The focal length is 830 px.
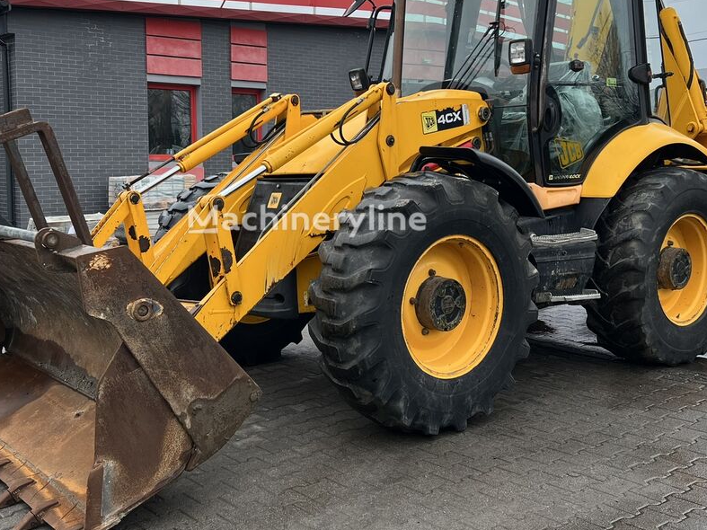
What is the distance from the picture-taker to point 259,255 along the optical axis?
4.03m

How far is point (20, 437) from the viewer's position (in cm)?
395

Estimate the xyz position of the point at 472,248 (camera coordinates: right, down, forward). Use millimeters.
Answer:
(643, -93, 4576)

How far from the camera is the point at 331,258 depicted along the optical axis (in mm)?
3985

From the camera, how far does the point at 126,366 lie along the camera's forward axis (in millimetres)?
3254

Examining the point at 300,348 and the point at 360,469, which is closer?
the point at 360,469

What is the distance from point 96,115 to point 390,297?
10.4m

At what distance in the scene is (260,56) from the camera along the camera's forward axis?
14774 mm

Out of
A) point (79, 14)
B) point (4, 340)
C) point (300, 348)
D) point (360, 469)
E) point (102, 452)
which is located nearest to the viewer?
point (102, 452)

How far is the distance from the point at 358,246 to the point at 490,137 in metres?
1.91

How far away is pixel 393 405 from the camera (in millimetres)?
4152

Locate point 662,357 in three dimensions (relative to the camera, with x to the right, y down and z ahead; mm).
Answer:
(2094, 626, 5822)

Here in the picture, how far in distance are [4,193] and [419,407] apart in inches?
439

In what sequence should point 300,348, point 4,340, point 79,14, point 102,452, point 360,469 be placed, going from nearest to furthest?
point 102,452 → point 360,469 → point 4,340 → point 300,348 → point 79,14

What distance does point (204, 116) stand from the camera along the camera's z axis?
14.3m

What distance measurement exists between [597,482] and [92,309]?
8.01 feet

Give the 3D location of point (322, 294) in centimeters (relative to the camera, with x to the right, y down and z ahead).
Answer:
(-15, 14, 397)

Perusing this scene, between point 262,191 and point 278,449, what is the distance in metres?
1.60

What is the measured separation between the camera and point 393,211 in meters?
4.10

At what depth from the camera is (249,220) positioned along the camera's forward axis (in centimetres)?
508

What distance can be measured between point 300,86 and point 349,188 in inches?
449

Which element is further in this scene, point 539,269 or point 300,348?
point 300,348

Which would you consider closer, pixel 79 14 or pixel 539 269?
pixel 539 269
